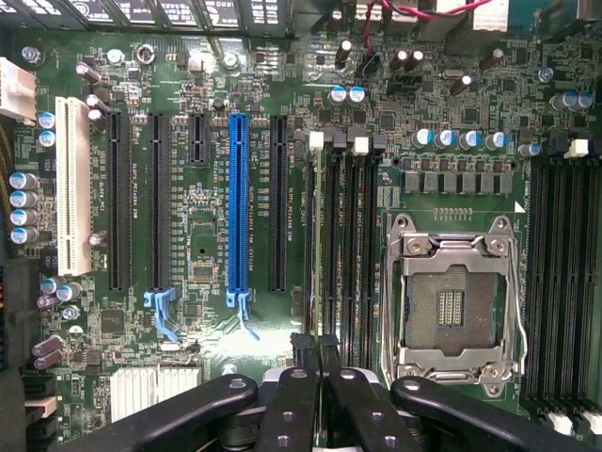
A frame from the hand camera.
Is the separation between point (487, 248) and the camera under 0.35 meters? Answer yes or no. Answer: Yes.
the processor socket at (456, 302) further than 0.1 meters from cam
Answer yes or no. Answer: Yes.
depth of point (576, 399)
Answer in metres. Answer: 0.209
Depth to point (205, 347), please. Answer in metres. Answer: 0.201
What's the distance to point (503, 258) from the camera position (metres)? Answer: 0.202
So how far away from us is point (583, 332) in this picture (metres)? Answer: 0.210
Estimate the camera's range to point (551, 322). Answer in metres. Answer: 0.208
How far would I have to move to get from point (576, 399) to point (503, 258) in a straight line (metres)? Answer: 0.093
